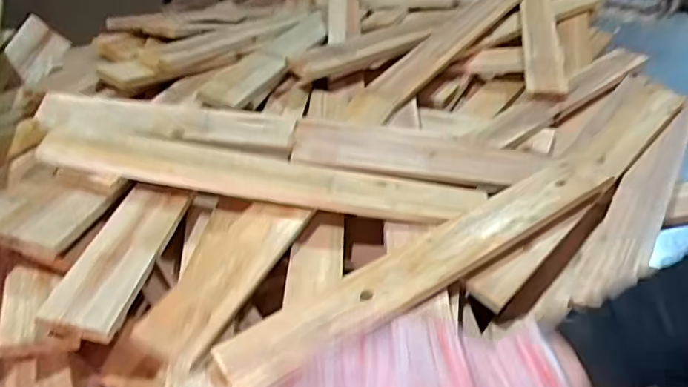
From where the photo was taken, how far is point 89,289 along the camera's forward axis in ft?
1.44

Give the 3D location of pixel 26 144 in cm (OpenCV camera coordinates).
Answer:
(-34.6, -5.4, 56.9)

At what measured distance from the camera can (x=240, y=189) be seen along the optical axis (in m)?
0.57

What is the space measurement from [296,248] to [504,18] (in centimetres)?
71.0

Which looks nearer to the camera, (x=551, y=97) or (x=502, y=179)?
(x=502, y=179)

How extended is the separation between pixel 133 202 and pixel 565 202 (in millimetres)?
475

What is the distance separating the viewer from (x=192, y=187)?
560mm

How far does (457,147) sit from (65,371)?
1.640ft

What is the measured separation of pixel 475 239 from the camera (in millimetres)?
554

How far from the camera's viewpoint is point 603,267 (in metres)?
0.57

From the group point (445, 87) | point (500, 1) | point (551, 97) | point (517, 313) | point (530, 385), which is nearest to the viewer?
point (530, 385)

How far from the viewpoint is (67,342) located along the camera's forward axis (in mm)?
437

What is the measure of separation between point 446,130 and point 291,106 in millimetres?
237

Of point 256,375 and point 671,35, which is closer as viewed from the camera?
point 256,375

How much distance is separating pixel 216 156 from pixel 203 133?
0.04 m

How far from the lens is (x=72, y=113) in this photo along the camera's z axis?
0.58 meters

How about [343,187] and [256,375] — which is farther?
[343,187]

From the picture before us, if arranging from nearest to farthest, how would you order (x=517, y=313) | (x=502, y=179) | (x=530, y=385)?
1. (x=530, y=385)
2. (x=517, y=313)
3. (x=502, y=179)

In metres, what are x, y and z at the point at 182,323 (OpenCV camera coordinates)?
(-0.139, 0.112, 0.450)

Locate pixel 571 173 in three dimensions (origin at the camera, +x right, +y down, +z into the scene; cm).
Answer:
(27.8, -2.5, 63.7)

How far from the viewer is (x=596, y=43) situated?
104.7 cm

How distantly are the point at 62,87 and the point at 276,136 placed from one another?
365 mm

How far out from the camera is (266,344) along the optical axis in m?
0.45
